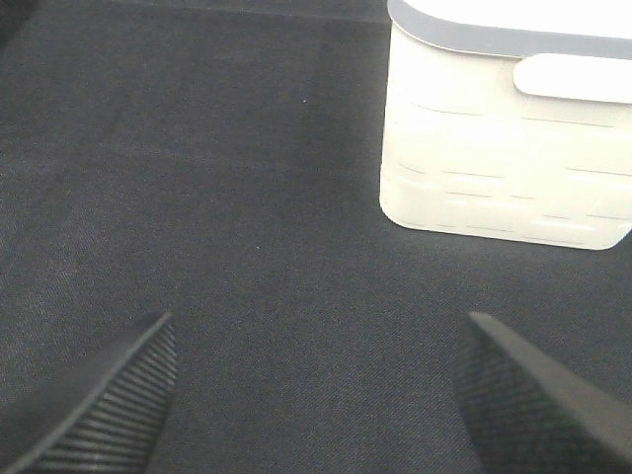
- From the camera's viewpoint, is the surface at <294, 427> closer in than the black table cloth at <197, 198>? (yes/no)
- Yes
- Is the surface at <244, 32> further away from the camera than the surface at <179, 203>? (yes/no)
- Yes
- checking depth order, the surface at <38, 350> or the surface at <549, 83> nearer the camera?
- Going with the surface at <549, 83>.
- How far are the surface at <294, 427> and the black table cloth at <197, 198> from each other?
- That's roughly 0.229 m.
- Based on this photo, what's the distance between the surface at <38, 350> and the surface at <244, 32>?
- The distance is about 0.463 m.
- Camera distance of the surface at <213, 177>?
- Its depth is about 0.488 m.
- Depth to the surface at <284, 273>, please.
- That's 0.419 m.
